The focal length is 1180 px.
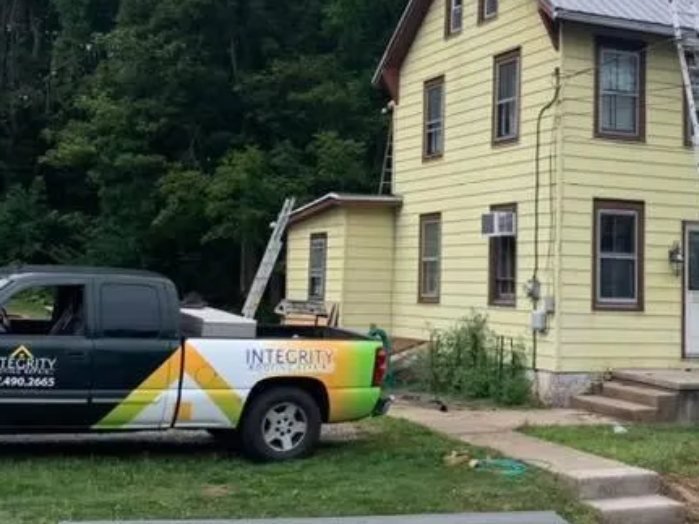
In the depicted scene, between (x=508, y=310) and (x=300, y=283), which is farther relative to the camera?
(x=300, y=283)

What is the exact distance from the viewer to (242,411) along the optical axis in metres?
11.5

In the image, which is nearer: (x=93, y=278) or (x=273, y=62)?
(x=93, y=278)

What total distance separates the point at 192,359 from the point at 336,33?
75.2 feet

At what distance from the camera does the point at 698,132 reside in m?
15.9

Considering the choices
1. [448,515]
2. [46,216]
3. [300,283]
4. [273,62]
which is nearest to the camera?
[448,515]

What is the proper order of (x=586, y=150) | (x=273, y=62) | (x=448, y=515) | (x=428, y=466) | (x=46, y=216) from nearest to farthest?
(x=448, y=515) → (x=428, y=466) → (x=586, y=150) → (x=273, y=62) → (x=46, y=216)

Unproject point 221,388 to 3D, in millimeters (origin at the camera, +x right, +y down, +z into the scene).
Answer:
(-1168, 1164, 11342)

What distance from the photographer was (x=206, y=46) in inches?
1354

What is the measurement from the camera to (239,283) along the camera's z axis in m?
35.5

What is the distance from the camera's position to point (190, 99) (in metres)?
34.1

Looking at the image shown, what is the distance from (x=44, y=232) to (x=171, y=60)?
29.1 ft

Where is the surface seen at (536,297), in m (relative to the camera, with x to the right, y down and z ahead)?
(2.65, 0.51, 16.68)

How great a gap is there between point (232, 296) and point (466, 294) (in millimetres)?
17338

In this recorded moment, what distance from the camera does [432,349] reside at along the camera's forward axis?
18.7 metres

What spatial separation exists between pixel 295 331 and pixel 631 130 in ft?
24.2

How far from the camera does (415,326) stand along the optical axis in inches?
821

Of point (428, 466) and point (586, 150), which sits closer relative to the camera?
point (428, 466)

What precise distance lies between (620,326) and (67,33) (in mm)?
26620

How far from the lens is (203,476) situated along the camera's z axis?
10.8m

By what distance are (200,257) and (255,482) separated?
2590 cm

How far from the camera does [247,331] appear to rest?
1154 cm

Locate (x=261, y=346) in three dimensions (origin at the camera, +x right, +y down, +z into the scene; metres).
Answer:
(-0.81, 0.79, 11.46)
